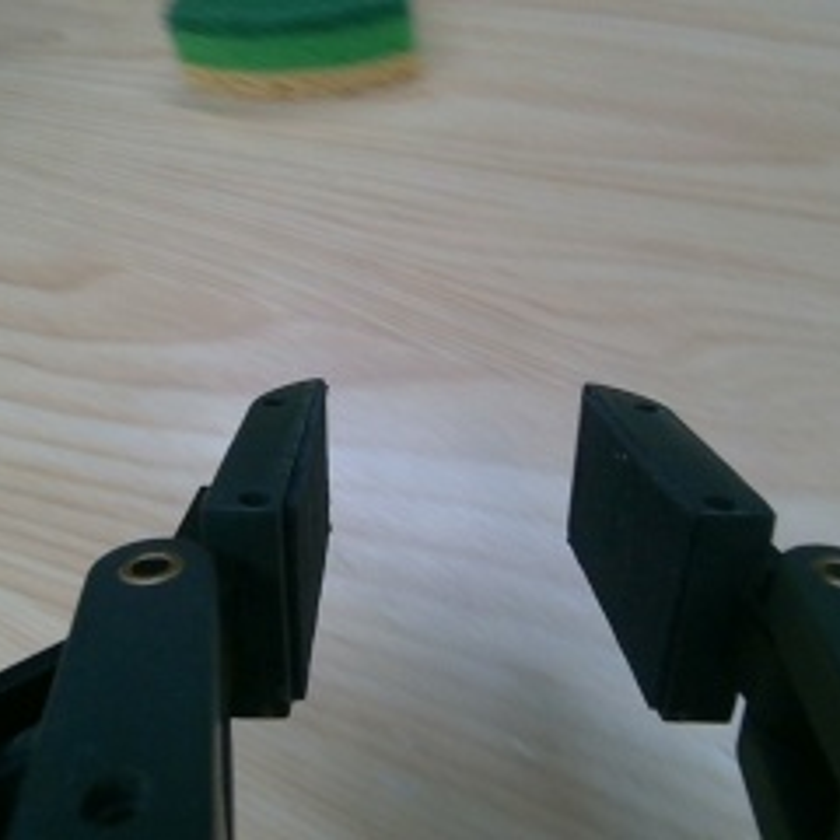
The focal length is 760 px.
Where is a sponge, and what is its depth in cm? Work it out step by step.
Location: (260, 47)
Edges: (180, 49), (411, 49)
Size in pixels = 411 - 180 = 231 px
Actual size ≈ 7.1 cm
Distance from the camera = focal length × actual size / size in pixels = 760 × 7.1 / 231 = 23.4 cm
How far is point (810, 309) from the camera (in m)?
0.173
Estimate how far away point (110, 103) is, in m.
0.250
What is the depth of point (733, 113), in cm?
21.4
